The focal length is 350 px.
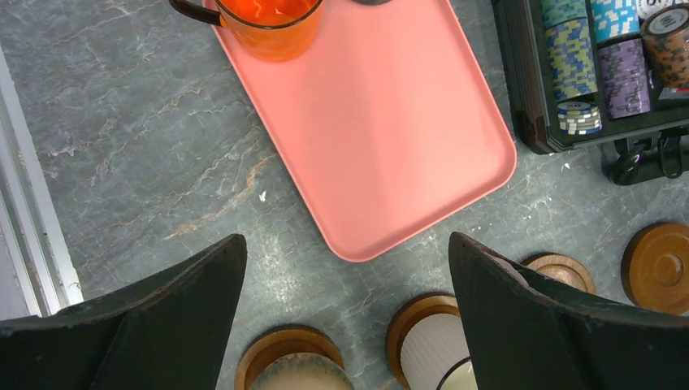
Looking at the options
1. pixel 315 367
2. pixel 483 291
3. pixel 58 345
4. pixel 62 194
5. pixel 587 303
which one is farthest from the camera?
pixel 62 194

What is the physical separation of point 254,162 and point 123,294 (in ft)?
0.872

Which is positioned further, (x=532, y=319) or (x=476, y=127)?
(x=476, y=127)

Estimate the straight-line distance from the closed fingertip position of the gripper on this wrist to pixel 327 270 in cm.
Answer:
21.7

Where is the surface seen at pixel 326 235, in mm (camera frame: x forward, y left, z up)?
(350, 24, -39)

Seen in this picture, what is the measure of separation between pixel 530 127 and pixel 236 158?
0.963 ft

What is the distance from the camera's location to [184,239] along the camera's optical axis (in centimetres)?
33.6

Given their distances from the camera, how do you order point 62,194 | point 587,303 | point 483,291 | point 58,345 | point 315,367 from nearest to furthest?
point 58,345 < point 587,303 < point 483,291 < point 315,367 < point 62,194

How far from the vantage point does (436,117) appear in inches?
14.32

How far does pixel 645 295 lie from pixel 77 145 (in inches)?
24.36

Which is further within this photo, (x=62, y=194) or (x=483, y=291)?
(x=62, y=194)

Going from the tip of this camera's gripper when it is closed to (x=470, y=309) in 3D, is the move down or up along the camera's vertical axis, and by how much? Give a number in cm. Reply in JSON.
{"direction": "down", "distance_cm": 2.0}

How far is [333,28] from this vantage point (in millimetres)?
345

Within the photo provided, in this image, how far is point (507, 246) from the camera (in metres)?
0.385

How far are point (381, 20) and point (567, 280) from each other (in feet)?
1.125

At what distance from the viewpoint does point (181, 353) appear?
0.300 feet

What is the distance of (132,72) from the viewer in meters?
0.323

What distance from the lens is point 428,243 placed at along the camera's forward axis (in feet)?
1.218

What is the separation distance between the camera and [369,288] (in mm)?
364

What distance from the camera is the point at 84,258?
0.323 meters

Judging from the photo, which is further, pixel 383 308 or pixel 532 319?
pixel 383 308

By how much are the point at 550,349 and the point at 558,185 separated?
0.373 meters

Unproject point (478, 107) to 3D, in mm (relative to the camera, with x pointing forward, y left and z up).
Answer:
(369, -136, 93)

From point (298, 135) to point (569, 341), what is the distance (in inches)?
12.03

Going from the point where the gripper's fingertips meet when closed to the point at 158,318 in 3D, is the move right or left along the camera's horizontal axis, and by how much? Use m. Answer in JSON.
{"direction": "left", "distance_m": 0.042}

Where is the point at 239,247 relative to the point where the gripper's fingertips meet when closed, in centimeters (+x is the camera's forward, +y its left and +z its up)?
(-1.0, 4.2, -0.2)

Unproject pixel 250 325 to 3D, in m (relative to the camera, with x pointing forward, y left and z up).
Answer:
(0.348, 0.099, -0.129)
